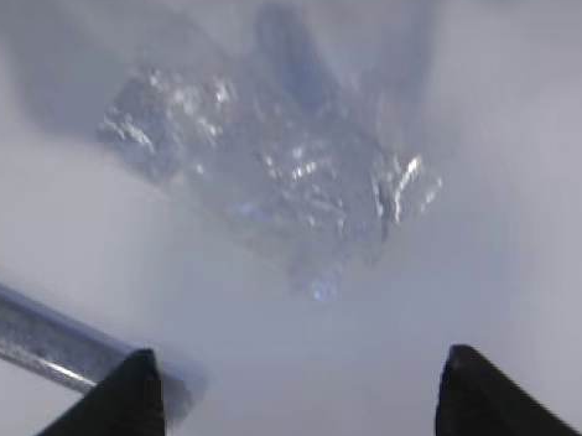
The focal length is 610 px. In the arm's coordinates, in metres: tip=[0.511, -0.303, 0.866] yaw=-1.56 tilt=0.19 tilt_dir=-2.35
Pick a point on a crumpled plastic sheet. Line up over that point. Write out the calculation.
Crumpled plastic sheet: pixel (277, 169)
Going straight down, the gripper lands at: (262, 197)
Gap right in the image: about 0.005 m
Gap up in the image: about 0.009 m
Image right, in the arm's axes = (cos(yaw), sin(yaw)) = (cos(-1.56), sin(-1.56)) = (0.011, -1.000)
Image up, in the arm's axes = (-sin(yaw), cos(yaw)) = (1.000, 0.011)
Move = gap right * image right + gap up * image up = 0.005 * (0.011, -1.000) + 0.009 * (1.000, 0.011) = (0.009, -0.005) m
Goal = tip + move = (0.511, -0.303) + (0.009, -0.005) = (0.520, -0.308) m
Length of the move = sqrt(0.009^2 + (-0.005)^2) = 0.010 m
Lined up before moving (within 0.02 m)? 0.010 < 0.02, so yes
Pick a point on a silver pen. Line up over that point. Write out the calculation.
Silver pen: pixel (24, 323)
Going straight down, the gripper lands at: (262, 197)
Gap right in the image: about -0.072 m
Gap up in the image: about -0.032 m
Image right, in the arm's axes = (cos(yaw), sin(yaw)) = (cos(-1.56), sin(-1.56)) = (0.011, -1.000)
Image up, in the arm's axes = (-sin(yaw), cos(yaw)) = (1.000, 0.011)
Move = gap right * image right + gap up * image up = -0.072 * (0.011, -1.000) + (-0.032) * (1.000, 0.011) = (-0.033, 0.072) m
Goal = tip + move = (0.511, -0.303) + (-0.033, 0.072) = (0.478, -0.231) m
Length of the move = sqrt((-0.033)^2 + 0.072^2) = 0.079 m
Lined up before moving (within 0.02 m)? 0.079 >= 0.02, so no
